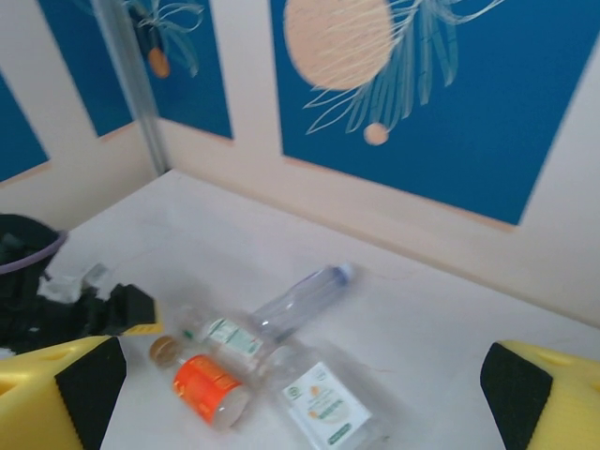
Prompt: What's the range from the camera to the spot at (63,307)? A rough figure will do.
Response: 16 inches

Prompt: Does the spot at (536,287) appear closer to the camera than the spot at (270,174) in this picture?
Response: yes

Prompt: Distance of the spot at (63,222) from the lens? A rough figure will do.
Response: 32 inches

Prompt: Please report the distance between the lens and the spot at (226,172). A rough figure will do.
Response: 33 inches

Prompt: Depth estimate for the spot at (503,56), please. A rough figure will do.
Response: 16 inches

Prompt: Give the depth of the spot at (93,65) relative to the camera. A rough figure will do.
Response: 30 inches

Prompt: Next, the distance between the spot at (63,222) and the spot at (503,56). A rough figure will do.
Response: 34 inches

